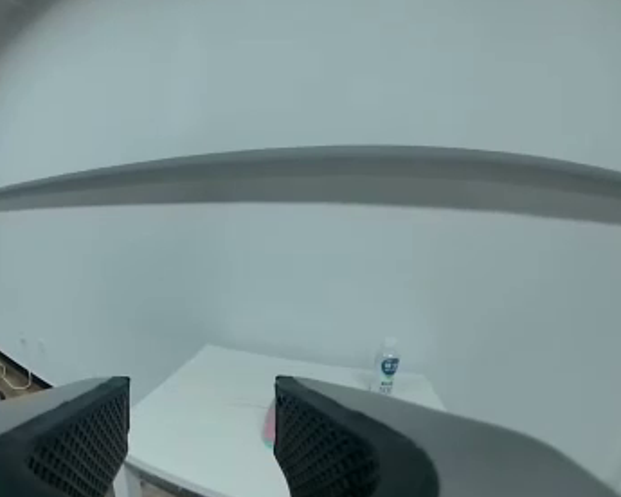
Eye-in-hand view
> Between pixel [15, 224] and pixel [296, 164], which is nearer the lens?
Pixel [296, 164].
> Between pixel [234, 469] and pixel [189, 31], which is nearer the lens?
Pixel [234, 469].
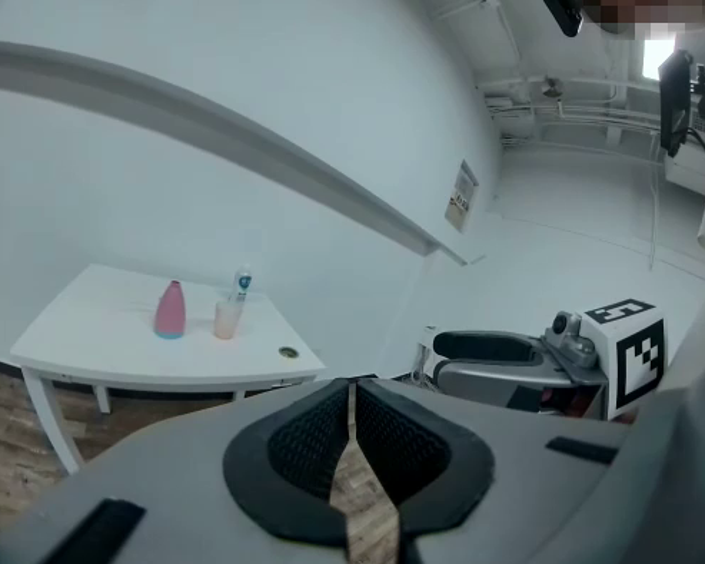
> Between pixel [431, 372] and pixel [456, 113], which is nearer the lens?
Pixel [456, 113].
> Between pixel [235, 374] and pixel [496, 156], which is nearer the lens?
Pixel [235, 374].
